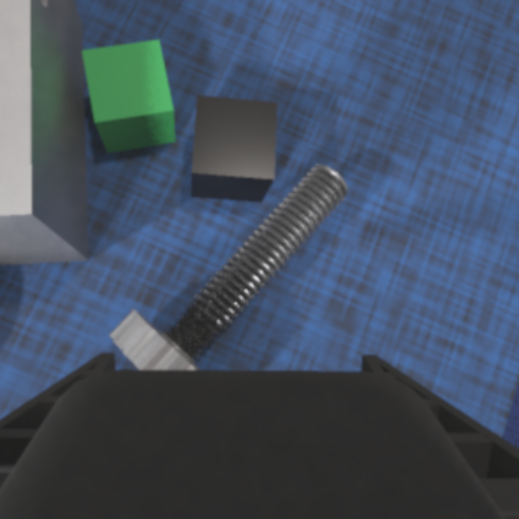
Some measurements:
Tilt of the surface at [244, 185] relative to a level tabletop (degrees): 90 deg
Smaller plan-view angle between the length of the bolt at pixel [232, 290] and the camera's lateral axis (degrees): 48 deg
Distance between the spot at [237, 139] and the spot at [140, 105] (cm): 4.3 centimetres
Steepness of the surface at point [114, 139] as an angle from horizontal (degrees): 90 deg
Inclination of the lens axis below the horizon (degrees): 77 deg
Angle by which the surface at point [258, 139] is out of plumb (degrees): 90 deg
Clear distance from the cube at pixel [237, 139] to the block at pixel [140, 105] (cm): 0.9 centimetres
